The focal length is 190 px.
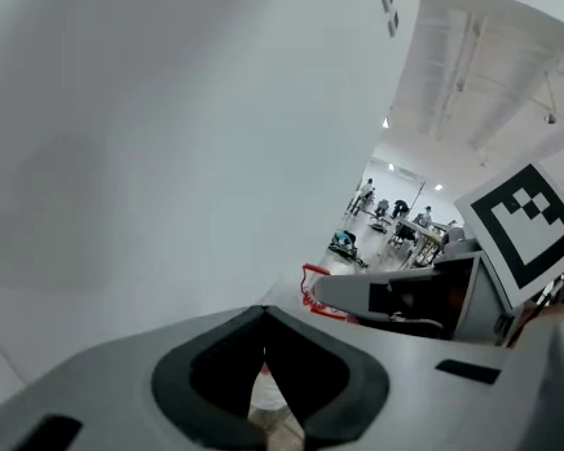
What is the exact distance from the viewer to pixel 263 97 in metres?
0.273

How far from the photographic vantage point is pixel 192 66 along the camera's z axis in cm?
16.8

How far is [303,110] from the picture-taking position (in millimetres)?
364

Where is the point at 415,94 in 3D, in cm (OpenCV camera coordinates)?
(273.5, -251.5, 305.7)

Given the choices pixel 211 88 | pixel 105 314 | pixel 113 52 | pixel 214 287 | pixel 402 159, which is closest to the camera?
pixel 113 52

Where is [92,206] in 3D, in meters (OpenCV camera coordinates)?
(-0.209, -0.018, 0.158)

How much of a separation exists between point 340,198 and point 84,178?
2.791 ft

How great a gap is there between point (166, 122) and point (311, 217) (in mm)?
557

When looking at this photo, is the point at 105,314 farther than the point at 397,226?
No

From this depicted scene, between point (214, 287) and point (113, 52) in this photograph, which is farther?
point (214, 287)

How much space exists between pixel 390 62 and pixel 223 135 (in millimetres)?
843

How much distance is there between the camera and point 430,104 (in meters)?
3.057

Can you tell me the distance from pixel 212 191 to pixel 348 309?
0.250 meters

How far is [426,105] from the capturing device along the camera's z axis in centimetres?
315.9

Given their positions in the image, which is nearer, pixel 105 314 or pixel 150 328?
pixel 105 314

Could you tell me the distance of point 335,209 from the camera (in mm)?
874

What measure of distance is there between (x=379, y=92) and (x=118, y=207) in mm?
915

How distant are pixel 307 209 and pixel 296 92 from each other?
1.191 ft

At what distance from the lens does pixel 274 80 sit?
0.889 feet

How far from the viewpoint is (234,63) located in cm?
20.4

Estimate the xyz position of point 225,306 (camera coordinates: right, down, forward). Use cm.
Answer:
(-15.7, 23.7, 52.8)

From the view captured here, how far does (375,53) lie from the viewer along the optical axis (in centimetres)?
48.9

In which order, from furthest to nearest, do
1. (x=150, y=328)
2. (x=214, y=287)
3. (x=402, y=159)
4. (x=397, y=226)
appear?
1. (x=402, y=159)
2. (x=397, y=226)
3. (x=214, y=287)
4. (x=150, y=328)
